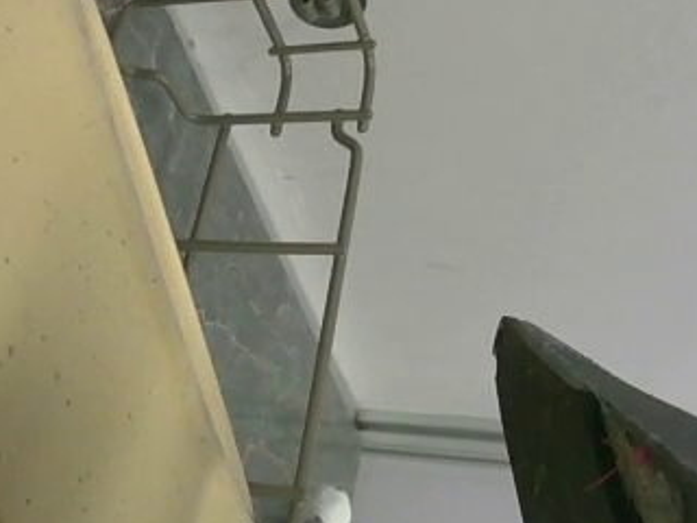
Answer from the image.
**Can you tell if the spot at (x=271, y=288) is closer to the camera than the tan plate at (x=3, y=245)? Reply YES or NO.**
NO

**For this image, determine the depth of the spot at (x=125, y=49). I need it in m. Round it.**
0.32 metres

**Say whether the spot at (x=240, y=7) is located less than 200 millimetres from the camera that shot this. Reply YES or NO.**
NO

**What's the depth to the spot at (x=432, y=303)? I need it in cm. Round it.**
57 centimetres

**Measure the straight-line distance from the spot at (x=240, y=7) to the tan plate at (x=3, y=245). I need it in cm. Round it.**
31 centimetres

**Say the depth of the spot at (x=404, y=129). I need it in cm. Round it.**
44 centimetres

